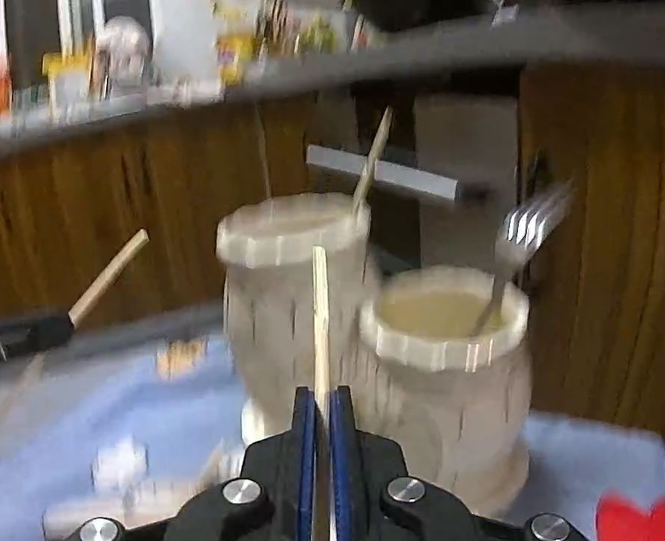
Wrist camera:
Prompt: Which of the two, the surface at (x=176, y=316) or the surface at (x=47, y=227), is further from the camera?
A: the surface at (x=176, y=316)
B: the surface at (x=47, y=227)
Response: A

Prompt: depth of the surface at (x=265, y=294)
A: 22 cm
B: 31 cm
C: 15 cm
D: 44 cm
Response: A

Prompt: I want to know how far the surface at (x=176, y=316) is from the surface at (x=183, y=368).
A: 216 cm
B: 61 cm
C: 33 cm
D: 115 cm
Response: D

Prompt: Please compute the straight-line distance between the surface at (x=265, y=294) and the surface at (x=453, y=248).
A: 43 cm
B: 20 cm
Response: A

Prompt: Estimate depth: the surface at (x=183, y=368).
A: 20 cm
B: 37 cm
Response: B

